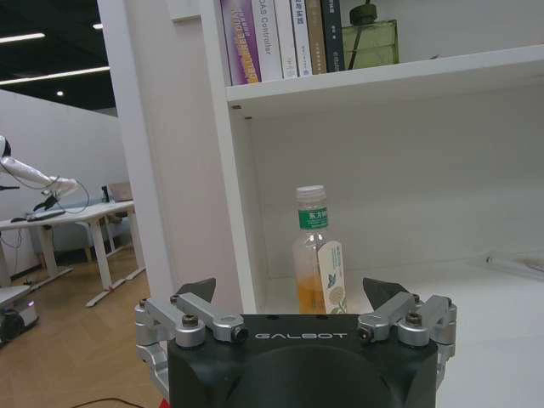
(1) How far is the spot at pixel [296, 257] located from the spot at pixel [58, 171] in inches? Use a full sentence.
Solution: From the spot at pixel [296, 257] to the spot at pixel [58, 171] it is 187.7 inches.
(2) How far back from the lens is the spot at pixel [58, 171] in inches? Use a full sentence.
Solution: The z-distance from the camera to the spot at pixel [58, 171] is 168.9 inches.
(3) What's the spatial distance between the spot at pixel [346, 284] and the spot at pixel [521, 148] in inches? Use a full sentence.
Solution: The real-world distance between the spot at pixel [346, 284] and the spot at pixel [521, 148] is approximately 17.1 inches.
